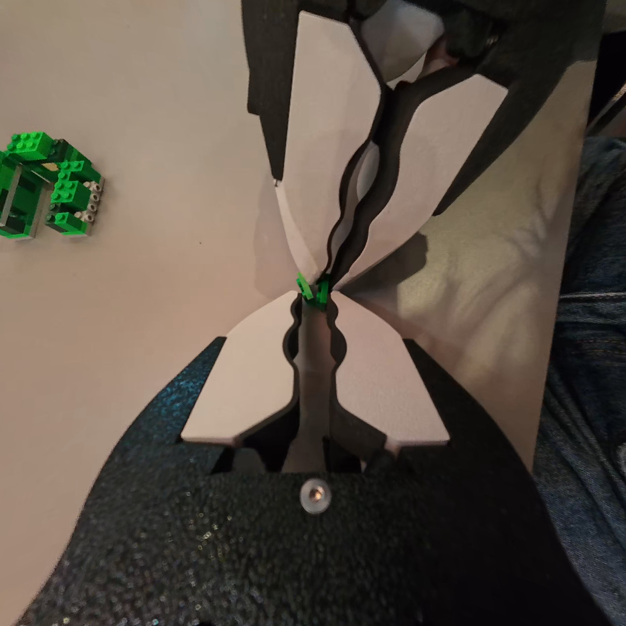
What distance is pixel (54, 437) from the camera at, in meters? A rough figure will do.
It's 0.15 m away.
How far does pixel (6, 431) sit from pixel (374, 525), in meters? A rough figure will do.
Close to 0.22 m.
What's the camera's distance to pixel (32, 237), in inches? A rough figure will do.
I'd estimate 7 in.
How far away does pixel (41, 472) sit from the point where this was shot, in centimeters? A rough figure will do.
The camera is 14 cm from pixel (41, 472).
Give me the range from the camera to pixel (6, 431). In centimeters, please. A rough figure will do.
I'd say 15 cm.
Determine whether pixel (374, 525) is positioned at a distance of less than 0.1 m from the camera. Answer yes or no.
Yes.
